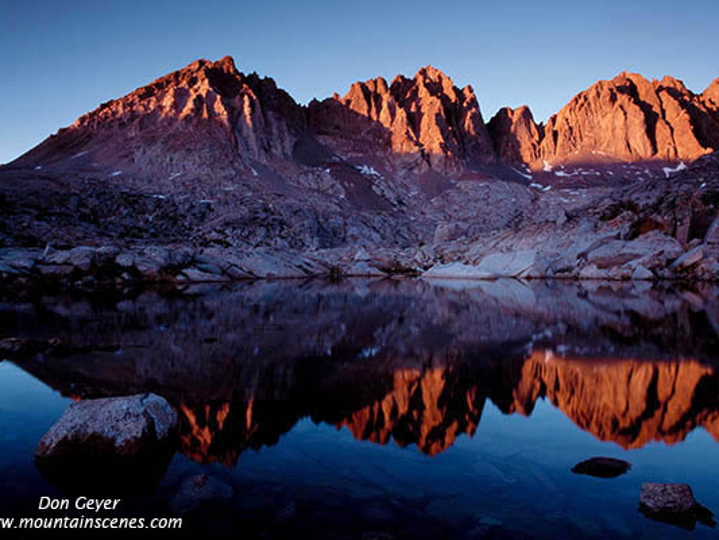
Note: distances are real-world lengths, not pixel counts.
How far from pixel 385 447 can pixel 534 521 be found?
104 inches

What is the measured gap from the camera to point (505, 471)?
6.32 metres

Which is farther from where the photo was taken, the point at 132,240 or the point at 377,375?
the point at 132,240

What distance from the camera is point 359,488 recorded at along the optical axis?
582cm

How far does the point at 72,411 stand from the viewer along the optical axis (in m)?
6.94

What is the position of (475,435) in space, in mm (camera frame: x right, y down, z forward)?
(1955, 2783, 7632)

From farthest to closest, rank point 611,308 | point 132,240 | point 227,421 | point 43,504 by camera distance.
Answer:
point 132,240
point 611,308
point 227,421
point 43,504

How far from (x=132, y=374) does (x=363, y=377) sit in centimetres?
562

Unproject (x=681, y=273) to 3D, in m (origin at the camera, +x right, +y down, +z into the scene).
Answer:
(34.55, 0.37, 48.21)

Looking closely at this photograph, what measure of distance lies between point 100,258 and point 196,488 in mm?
49785

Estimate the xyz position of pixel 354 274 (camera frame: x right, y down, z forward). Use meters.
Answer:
(-0.82, 0.76, 71.71)

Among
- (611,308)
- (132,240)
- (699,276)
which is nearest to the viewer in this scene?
(611,308)

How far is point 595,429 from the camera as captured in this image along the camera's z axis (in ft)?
25.6

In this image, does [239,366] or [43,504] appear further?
[239,366]

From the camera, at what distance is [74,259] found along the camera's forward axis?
153 ft

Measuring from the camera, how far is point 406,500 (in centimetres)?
549

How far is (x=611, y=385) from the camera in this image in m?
9.90

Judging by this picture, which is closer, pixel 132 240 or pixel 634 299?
pixel 634 299

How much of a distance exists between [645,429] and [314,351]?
29.3 feet

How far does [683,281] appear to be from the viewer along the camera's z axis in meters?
47.5

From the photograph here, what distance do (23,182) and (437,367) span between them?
308ft

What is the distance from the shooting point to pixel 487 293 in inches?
1430

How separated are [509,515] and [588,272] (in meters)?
55.6
